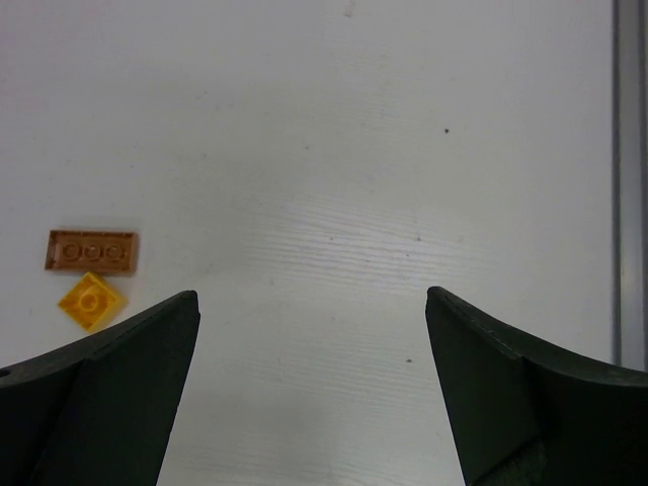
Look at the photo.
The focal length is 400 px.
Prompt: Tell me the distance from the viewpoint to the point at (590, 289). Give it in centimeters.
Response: 34.6cm

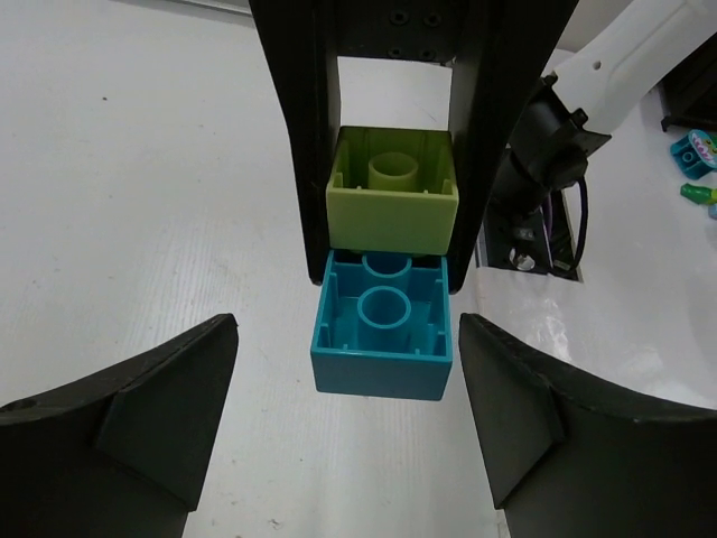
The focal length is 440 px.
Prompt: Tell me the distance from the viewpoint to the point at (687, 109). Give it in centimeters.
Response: 61.8cm

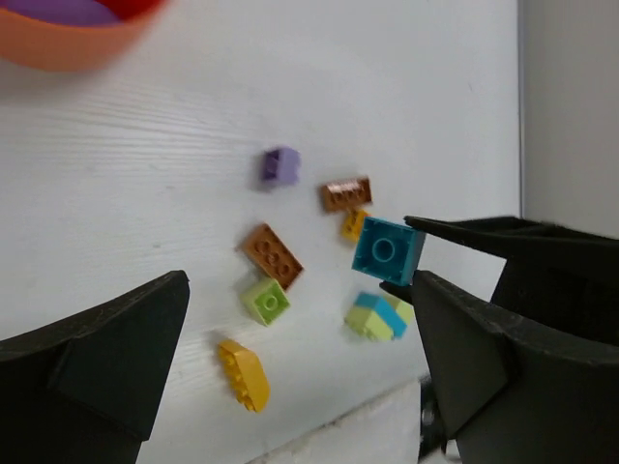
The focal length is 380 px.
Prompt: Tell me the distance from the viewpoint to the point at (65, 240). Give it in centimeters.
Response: 26.4cm

